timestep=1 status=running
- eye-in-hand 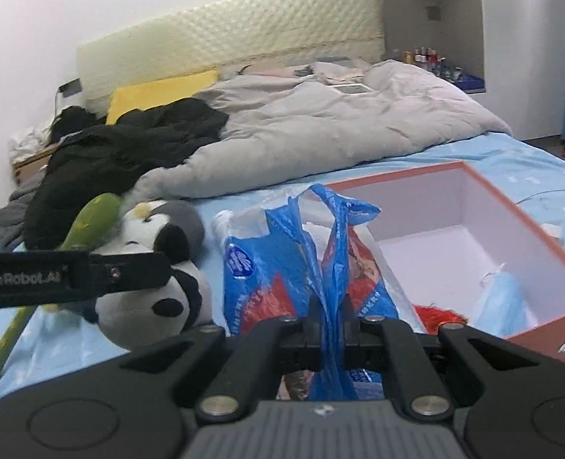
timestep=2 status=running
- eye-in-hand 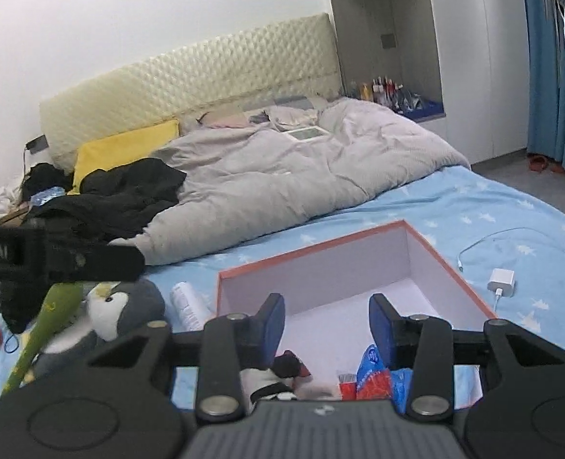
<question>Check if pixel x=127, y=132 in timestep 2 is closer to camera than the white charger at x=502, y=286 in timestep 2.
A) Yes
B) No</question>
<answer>B</answer>
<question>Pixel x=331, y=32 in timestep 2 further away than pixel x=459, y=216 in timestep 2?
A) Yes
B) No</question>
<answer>A</answer>
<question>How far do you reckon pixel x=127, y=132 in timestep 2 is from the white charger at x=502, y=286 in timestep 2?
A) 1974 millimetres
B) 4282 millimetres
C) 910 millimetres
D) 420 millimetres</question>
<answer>A</answer>
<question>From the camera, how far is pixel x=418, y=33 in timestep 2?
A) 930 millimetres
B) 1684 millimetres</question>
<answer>B</answer>
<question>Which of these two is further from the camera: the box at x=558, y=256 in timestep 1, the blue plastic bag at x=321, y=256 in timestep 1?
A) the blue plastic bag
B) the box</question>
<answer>B</answer>
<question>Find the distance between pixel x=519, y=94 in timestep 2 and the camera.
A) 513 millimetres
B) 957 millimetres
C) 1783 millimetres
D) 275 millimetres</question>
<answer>C</answer>
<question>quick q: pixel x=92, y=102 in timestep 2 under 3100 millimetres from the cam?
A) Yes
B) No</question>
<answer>A</answer>
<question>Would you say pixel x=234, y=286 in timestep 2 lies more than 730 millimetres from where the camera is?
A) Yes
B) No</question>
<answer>B</answer>
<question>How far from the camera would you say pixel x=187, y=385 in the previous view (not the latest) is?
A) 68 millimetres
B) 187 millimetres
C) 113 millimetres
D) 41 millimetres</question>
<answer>A</answer>
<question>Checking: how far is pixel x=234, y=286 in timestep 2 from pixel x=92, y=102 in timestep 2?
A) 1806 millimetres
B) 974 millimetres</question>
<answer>A</answer>
